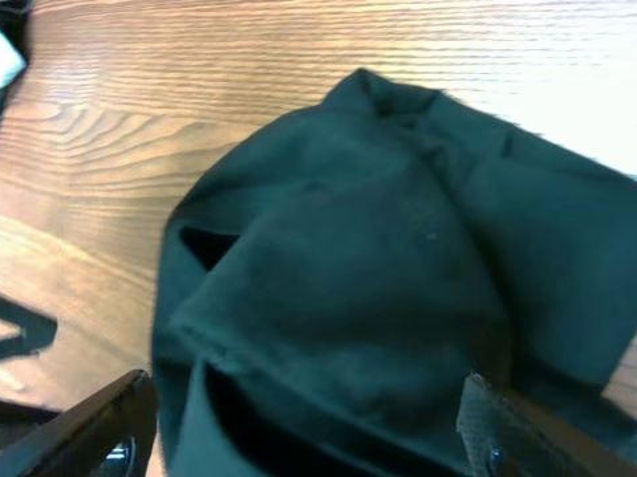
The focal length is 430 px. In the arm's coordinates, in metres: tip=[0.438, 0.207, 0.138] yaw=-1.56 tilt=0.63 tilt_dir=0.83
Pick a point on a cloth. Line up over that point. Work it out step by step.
Cloth: at (393, 290)
Where the gripper would land: (378, 345)
Error right in the picture: about 0.002 m
Error up in the picture: about 0.016 m
Picture right, in the arm's axes = (cos(yaw), sin(yaw)) = (cos(-1.56), sin(-1.56)) = (0.011, -1.000)
Picture up, in the arm's axes = (-sin(yaw), cos(yaw)) = (1.000, 0.011)
Move = error right * picture right + error up * picture up = 0.002 * (0.011, -1.000) + 0.016 * (1.000, 0.011) = (0.016, -0.002) m
Target = tip + move = (0.438, 0.207) + (0.016, -0.002) = (0.454, 0.205) m
Distance to move = sqrt(0.016^2 + (-0.002)^2) = 0.016 m
Lined up before moving (within 0.02 m)? 0.016 < 0.02, so yes
